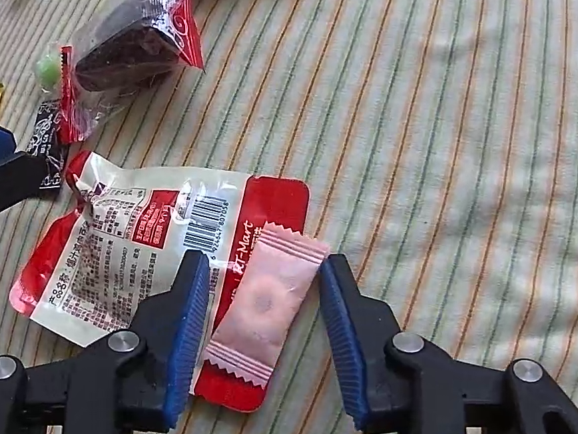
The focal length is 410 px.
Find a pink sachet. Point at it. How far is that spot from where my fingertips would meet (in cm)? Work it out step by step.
Where the fingertips would meet: pixel (262, 273), depth: about 12.9 cm
Pink sachet: pixel (265, 305), depth: about 12.0 cm
Forward = object depth - fingertip depth = 12.0 - 12.9 = -0.9 cm
Right of the fingertips: about 0.1 cm
Down from the fingertips: about 0.8 cm
Straight-line distance = sqrt(forward^2 + right^2 + down^2) = sqrt((-0.9)^2 + 0.1^2 + 0.8^2) = 1.2 cm
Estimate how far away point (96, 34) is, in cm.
14.7
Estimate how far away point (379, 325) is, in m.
0.084
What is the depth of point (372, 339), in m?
0.079
